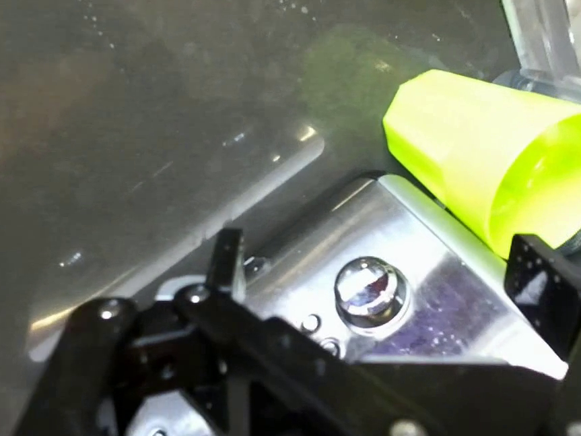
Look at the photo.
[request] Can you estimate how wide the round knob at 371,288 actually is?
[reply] 3.6 centimetres, roughly.
